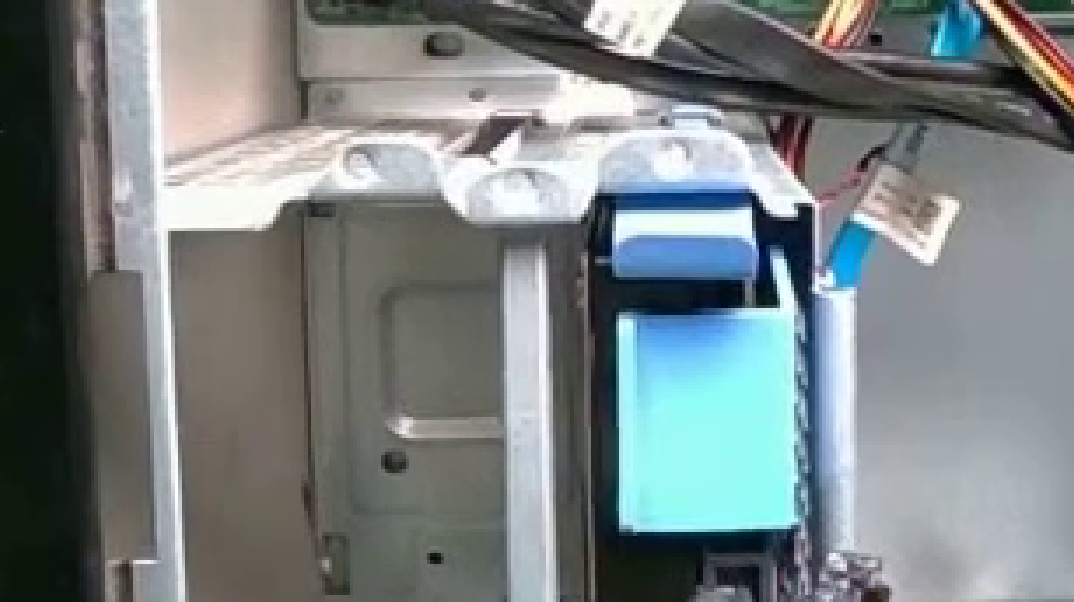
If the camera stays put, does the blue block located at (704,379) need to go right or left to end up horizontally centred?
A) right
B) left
B
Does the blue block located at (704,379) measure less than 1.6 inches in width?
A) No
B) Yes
B
